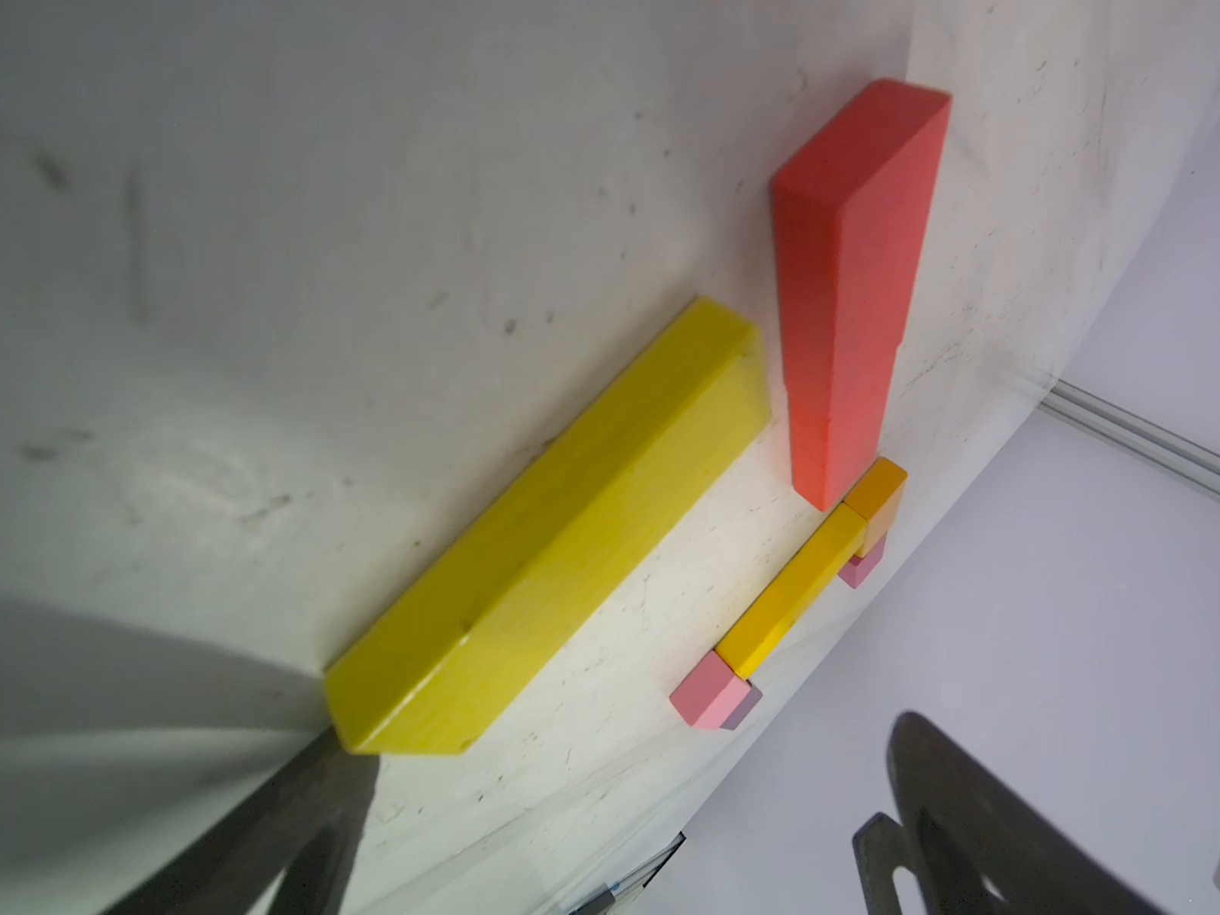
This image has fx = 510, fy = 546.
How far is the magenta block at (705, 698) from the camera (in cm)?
21.8
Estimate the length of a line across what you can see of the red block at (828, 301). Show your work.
Actual size ≈ 10.4 cm
Opposite edges: (793, 473), (875, 81)
Size in pixels = √((875 − 793)² + (473 − 81)²) = 400 px
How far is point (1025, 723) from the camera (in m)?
0.584
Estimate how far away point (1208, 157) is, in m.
0.408
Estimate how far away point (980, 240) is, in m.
0.178
